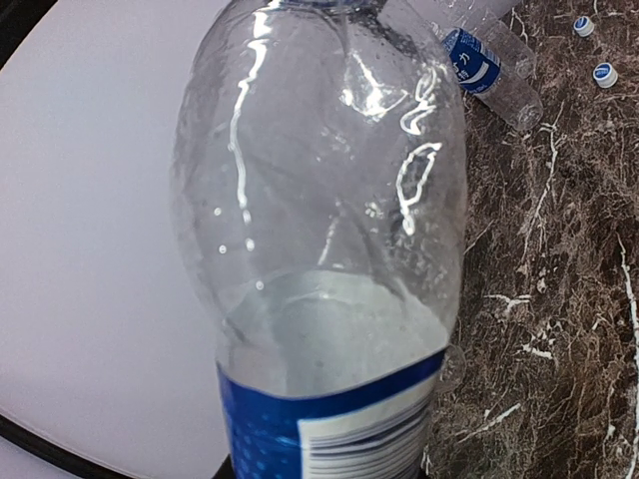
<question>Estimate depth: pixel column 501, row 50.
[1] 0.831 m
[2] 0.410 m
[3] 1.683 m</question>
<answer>[2]</answer>
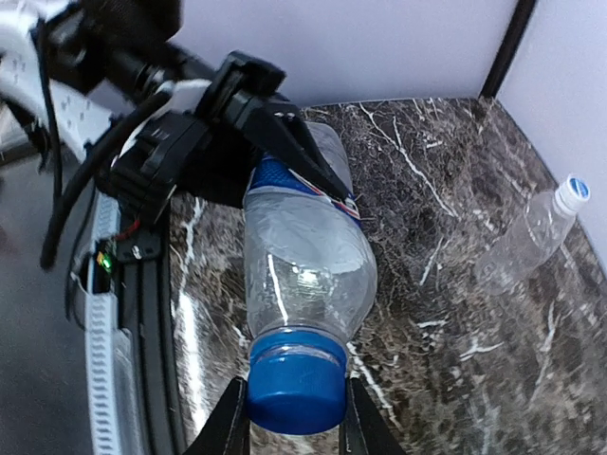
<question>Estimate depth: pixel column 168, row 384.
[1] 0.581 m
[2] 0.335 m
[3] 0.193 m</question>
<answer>[2]</answer>
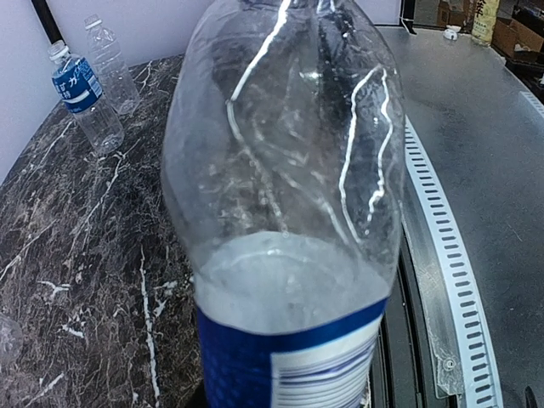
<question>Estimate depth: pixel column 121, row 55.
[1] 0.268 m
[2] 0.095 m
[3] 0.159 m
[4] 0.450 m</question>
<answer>[4]</answer>
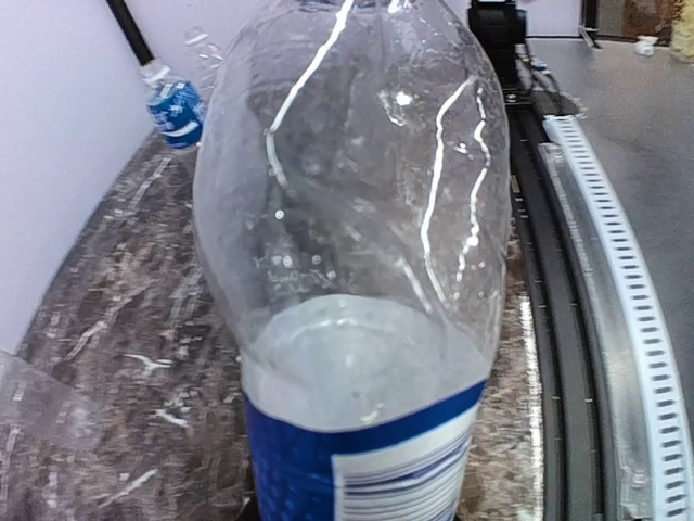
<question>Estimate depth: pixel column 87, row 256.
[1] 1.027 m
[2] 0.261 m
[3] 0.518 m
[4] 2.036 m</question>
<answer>[3]</answer>
